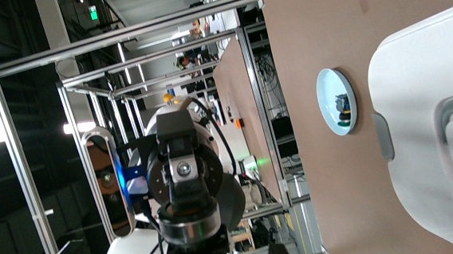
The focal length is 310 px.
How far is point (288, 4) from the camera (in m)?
1.003
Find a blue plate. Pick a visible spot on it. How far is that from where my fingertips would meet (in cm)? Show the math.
Where the fingertips would meet: at (179, 249), depth ≈ 16.4 cm
Blue plate: at (335, 91), depth ≈ 81.2 cm
Forward = object depth - fingertip depth = 81.2 - 16.4 = 64.8 cm
Right of the fingertips ≈ 36.9 cm
Down from the fingertips ≈ -18.0 cm
Distance = sqrt(forward^2 + right^2 + down^2) = sqrt(64.8^2 + 36.9^2 + (-18.0)^2) = 76.7 cm
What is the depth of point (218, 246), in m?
0.195
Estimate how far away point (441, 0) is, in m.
0.440
